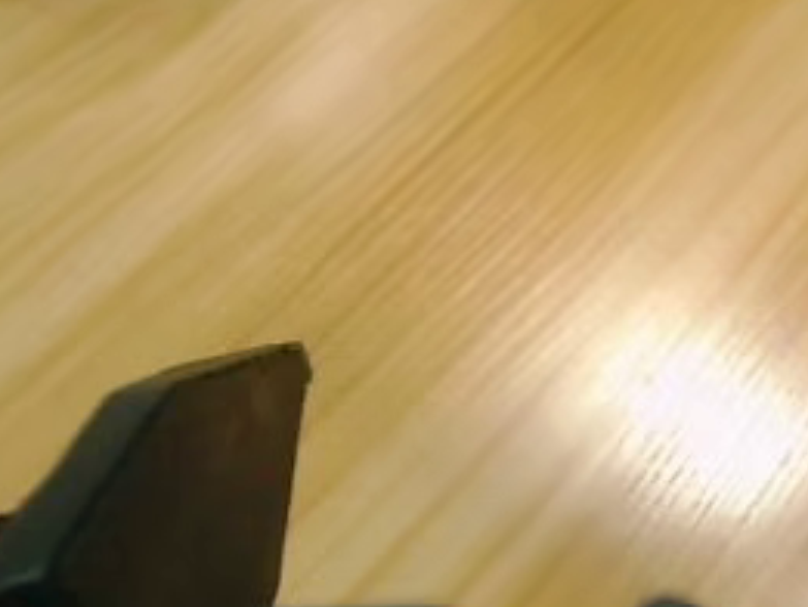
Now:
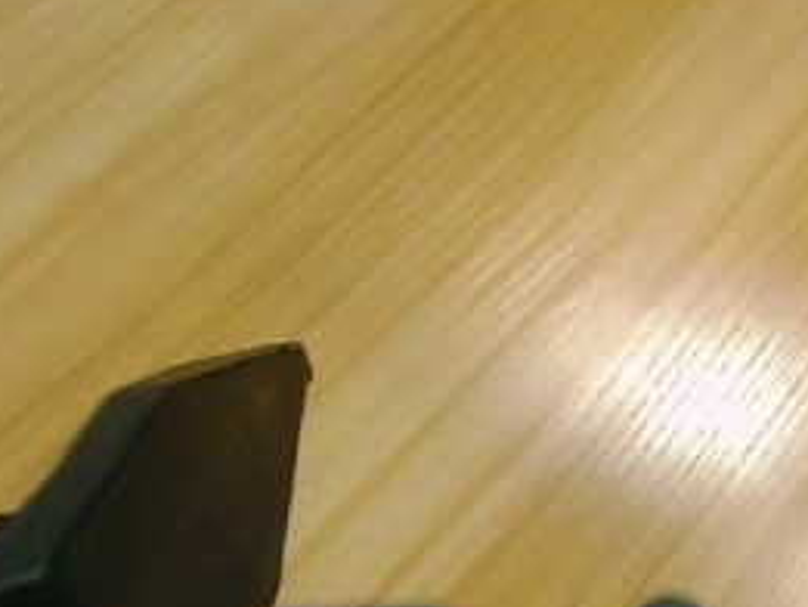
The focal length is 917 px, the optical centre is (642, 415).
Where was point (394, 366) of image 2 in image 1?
[407, 449]
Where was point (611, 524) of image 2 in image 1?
[612, 595]
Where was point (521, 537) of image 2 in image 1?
out of view
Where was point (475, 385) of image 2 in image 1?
[482, 464]
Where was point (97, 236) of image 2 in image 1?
[129, 333]
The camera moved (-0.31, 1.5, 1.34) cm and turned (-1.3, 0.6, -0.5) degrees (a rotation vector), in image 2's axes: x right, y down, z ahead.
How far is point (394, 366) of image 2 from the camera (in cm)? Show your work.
Same point in image 1: (407, 449)
Lens distortion: small
Corrected for the turn = (407, 449) rotated by (1.3, -0.6, 0.5) degrees = (397, 426)
Parallax in y = 426 - 366 = 60 px
Pixels from centre = 426 - 415 = 11 px
Depth = (focal length × move down - pixels from centre × move ahead) / parallax = (917 × 1.5 - 11 × 1.34) / 60 = (1375.5 - 14.74) / 60 = 1360.76 / 60 = 22.7 cm
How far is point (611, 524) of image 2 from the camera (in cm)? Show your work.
Same point in image 1: (612, 595)
Lens distortion: small
Corrected for the turn = (612, 595) rotated by (1.3, -0.6, 0.5) degrees = (601, 573)
Parallax in y = 573 - 524 = 49 px
Pixels from centre = 573 - 415 = 158 px
Depth = (focal length × move down - pixels from centre × move ahead) / parallax = (917 × 1.5 - 158 × 1.34) / 49 = (1375.5 - 211.72) / 49 = 1163.78 / 49 = 23.8 cm
